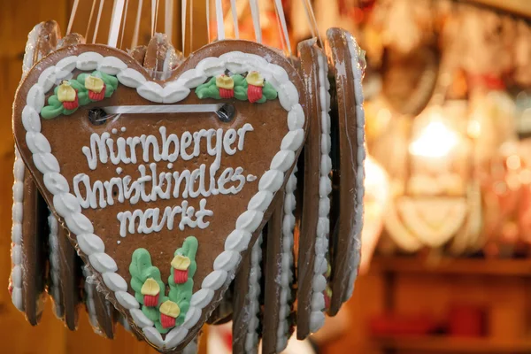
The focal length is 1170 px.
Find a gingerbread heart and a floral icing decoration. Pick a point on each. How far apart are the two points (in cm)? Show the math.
Gingerbread heart: pixel (162, 171), depth ~ 63.1 cm
Floral icing decoration: pixel (157, 288), depth ~ 62.4 cm
Offset across the image ~ 6.3 cm
Depth offset = 63.1 - 62.4 = 0.7 cm
Straight-line distance = sqrt(offset across the image**2 + depth offset**2) = sqrt(6.3**2 + 0.7**2) = 6.3 cm
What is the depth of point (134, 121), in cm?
63.0
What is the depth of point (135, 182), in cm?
62.9
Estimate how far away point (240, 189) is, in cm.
63.8
